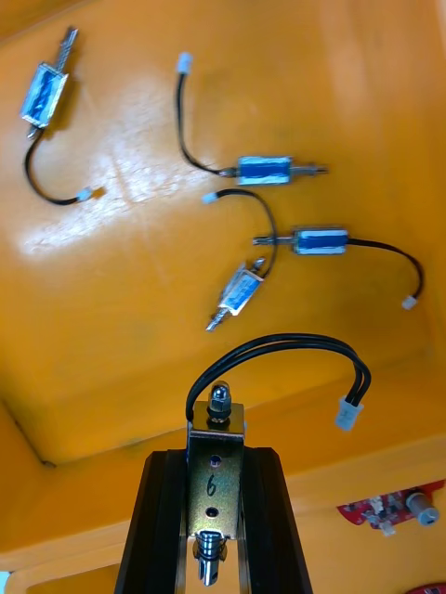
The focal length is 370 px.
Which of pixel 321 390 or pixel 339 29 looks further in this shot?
pixel 321 390

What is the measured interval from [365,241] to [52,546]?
27.0cm

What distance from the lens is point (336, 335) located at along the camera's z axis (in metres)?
0.245

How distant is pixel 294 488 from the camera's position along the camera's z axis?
0.203 meters

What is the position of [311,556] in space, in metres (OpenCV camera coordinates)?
(0.082, 0.226, 0.304)

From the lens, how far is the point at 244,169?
7.90 inches

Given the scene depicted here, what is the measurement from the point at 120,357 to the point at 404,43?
0.254 m

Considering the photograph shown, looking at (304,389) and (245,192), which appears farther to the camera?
(304,389)

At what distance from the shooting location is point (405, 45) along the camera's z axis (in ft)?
0.633

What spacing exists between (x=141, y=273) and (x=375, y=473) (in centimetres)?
18.0

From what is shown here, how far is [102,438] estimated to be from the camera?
0.278 m

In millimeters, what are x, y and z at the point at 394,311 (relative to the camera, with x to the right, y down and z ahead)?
(118, 15, 238)

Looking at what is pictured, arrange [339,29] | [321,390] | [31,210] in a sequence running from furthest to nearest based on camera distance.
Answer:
[321,390] > [31,210] > [339,29]

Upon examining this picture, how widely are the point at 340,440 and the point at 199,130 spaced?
19.8 cm

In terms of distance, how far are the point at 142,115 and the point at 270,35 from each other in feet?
0.269

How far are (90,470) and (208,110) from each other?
26.3cm

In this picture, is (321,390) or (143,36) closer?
(143,36)

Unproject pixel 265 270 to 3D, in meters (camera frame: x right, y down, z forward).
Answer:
(0.033, -0.011, 0.233)

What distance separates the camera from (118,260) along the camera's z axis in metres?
0.235

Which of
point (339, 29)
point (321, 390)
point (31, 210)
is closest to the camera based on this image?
point (339, 29)

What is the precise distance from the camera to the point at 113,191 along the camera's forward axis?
223mm

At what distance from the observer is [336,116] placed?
20.5 centimetres

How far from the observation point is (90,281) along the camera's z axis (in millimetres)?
240
